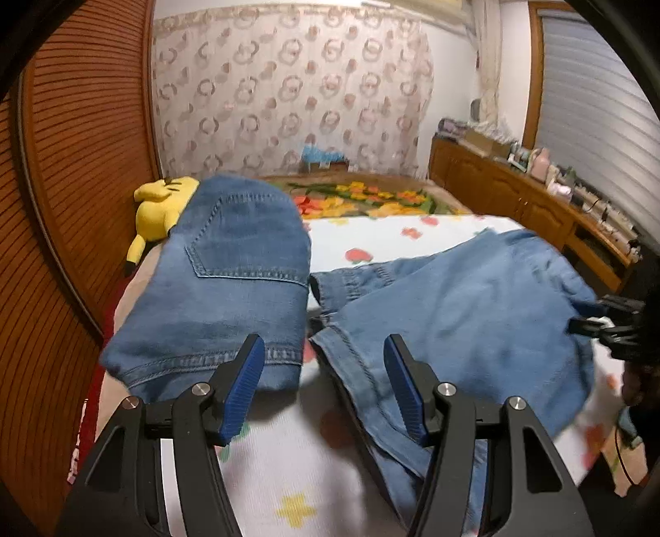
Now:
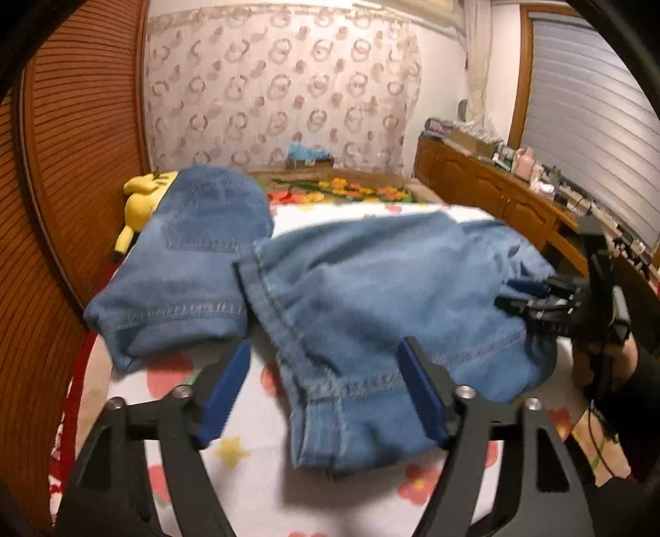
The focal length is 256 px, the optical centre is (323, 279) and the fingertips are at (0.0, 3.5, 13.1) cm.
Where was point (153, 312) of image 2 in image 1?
[187, 359]
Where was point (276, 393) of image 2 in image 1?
[341, 443]
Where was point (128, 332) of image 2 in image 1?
[157, 382]
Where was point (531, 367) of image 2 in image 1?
[580, 392]
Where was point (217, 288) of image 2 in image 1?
[266, 330]
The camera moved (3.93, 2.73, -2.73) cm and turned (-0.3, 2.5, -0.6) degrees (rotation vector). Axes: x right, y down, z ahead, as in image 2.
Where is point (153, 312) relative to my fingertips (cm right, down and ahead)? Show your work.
In image 1: (187, 359)
Lens distortion: too large to triangulate
Estimated depth ~ 17.7 cm
Right of the camera ~ -14.0 cm
Down from the camera ~ 2.7 cm
Offset = (right, down, depth) - fingertips = (-14.0, 2.7, 17.7) - (0.0, 3.5, 13.1) = (-14.0, -0.8, 4.6) cm
Is that point where the fingertips would close? no
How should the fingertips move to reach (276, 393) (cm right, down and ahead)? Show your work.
In image 1: (341, 443)
Lens distortion: too large to triangulate
Estimated depth ~ 18.3 cm
Right of the camera ~ -3.6 cm
Down from the camera ~ 8.8 cm
Offset = (right, down, depth) - fingertips = (-3.6, 8.8, 18.3) - (0.0, 3.5, 13.1) = (-3.6, 5.3, 5.2) cm
Is that point where the fingertips would close? no
